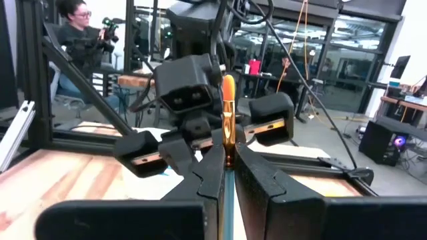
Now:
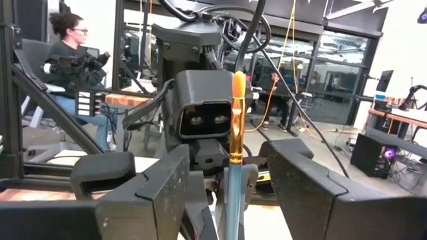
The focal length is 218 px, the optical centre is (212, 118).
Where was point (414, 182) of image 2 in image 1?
[424, 170]
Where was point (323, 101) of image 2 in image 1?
[334, 88]
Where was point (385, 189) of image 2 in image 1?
[393, 176]
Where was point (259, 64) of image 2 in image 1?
[269, 49]
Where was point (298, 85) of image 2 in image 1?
[309, 72]
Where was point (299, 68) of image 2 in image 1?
[311, 54]
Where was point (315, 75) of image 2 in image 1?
[327, 62]
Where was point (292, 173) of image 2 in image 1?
on the gripper
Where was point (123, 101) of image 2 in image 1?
[134, 82]
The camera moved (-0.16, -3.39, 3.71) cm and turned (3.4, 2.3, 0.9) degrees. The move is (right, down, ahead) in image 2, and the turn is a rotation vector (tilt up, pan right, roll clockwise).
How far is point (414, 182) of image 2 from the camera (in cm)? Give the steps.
Match in image 1: (424, 170)
Lens distortion: small
With the camera's turn undone = (424, 170) rotated by (-3.4, -2.3, -0.9) degrees = (411, 178)
Shift in y = 178 - 182 = -4 px, too small to triangulate
Depth ≈ 269.6 cm
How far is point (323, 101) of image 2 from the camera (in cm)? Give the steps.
Match in image 1: (334, 88)
Lens distortion: small
With the camera's turn undone = (334, 88) rotated by (-3.4, -2.3, -0.9) degrees = (322, 100)
Shift in x = 322 - 323 = -1 px, too small to triangulate
Depth ≈ 469.6 cm
